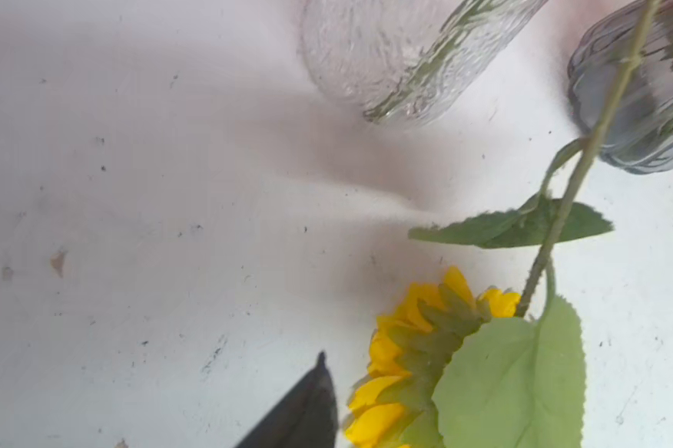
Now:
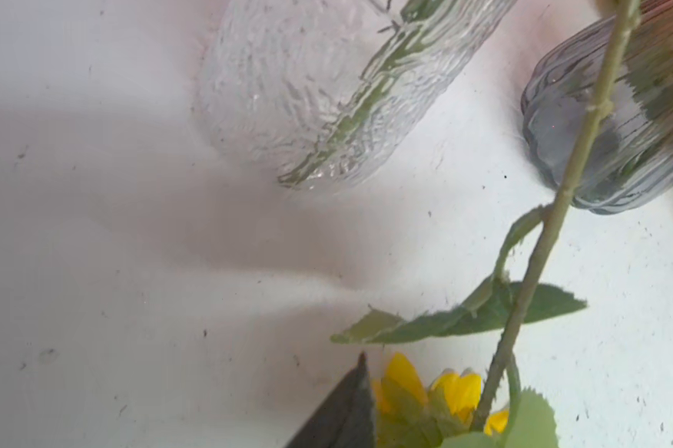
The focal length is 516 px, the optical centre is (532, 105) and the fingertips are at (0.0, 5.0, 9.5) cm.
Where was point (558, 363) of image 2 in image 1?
[587, 296]
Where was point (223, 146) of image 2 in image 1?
[321, 83]
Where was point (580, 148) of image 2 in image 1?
[612, 94]
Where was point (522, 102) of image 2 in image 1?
[568, 67]
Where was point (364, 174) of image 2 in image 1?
[432, 116]
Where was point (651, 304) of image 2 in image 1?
out of view
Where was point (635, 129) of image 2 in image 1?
[672, 97]
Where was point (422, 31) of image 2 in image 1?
out of view
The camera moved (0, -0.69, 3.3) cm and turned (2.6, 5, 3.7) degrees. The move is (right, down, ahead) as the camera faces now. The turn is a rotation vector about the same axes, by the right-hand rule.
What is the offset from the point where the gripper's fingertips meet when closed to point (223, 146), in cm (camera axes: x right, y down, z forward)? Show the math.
Same point in image 1: (321, 83)
Lens distortion: small
Without the rotation = (321, 83) rotated by (-2.6, -5, -3.7) degrees = (266, 122)
Parallax in x = 266 - 223 = 43 px
Pixels from centre = 266 - 532 = -266 px
Depth = (focal length * move right - pixels from centre * move ahead) / parallax = (516 * 0 - (-266) * 3.3) / 43 = (0 - (-877.8)) / 43 = 877.8 / 43 = 20.4 cm
Right of the camera = (x - centre x) * depth / focal length = (223 - 532) * 20.4 / 516 = -12.2 cm
Down from the camera = (y - centre y) * depth / focal length = (146 - 105) * 20.4 / 516 = 1.6 cm
From the fingertips = (right, down, depth) - fingertips = (-12.2, 1.6, 20.4) - (0.0, 5.0, 9.5) = (-12.2, -3.4, 10.9) cm
Between the fingers? no
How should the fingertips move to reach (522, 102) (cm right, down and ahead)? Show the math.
Same point in image 1: (568, 67)
Lens distortion: small, but non-square pixels can throw off triangulation
Estimated depth ~ 30.9 cm
Right of the camera = (x - centre x) * depth / focal length = (522 - 532) * 30.9 / 516 = -0.6 cm
Down from the camera = (y - centre y) * depth / focal length = (102 - 105) * 30.9 / 516 = -0.2 cm
From the fingertips = (right, down, depth) - fingertips = (-0.6, -0.2, 30.9) - (0.0, 5.0, 9.5) = (-0.6, -5.2, 21.4) cm
Between the fingers? no
